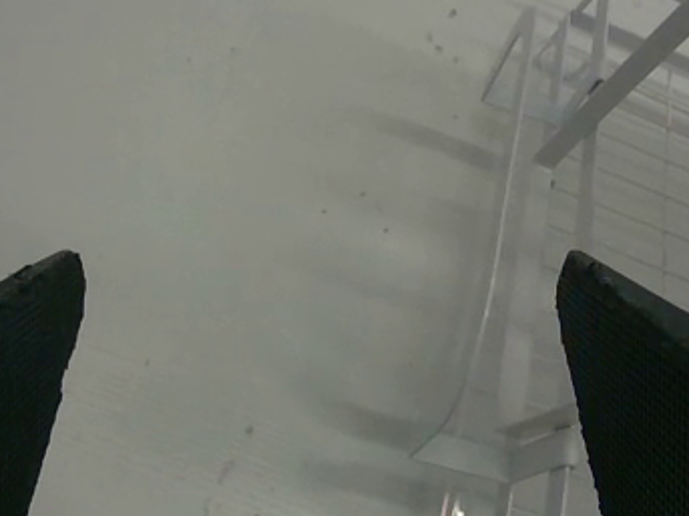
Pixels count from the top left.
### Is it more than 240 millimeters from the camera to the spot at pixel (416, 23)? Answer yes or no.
Yes

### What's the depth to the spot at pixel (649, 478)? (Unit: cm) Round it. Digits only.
11

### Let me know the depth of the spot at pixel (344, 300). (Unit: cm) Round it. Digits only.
45

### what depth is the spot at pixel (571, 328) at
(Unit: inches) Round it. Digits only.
6

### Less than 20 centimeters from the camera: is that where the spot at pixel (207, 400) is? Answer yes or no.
No

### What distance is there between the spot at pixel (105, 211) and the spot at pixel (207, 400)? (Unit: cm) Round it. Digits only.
12

